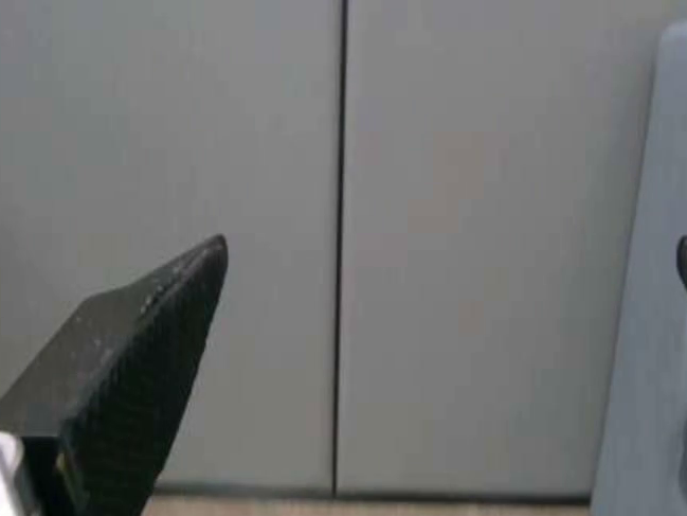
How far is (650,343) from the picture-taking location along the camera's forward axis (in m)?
0.597

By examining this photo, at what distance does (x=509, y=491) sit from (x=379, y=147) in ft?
1.576

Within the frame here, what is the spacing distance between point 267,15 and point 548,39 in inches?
13.91

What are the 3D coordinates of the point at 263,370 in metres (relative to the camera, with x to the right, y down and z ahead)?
(-0.118, 0.126, 0.805)

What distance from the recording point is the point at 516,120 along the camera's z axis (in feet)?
2.150

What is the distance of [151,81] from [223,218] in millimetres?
159

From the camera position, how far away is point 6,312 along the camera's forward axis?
0.813m

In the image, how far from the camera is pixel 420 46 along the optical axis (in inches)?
25.14

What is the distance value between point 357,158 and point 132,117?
0.292 metres

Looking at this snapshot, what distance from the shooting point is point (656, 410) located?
1.888 feet

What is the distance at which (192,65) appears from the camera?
2.210 feet

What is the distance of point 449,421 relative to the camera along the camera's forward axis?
806 millimetres

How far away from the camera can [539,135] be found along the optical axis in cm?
65.8

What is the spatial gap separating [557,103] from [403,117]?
20.2 cm

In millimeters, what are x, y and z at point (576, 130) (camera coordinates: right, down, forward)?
(311, -128, 652)

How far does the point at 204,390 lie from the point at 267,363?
104mm

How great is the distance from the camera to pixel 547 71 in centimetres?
63.3

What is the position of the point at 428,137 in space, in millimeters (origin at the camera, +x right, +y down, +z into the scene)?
(113, -120, 672)
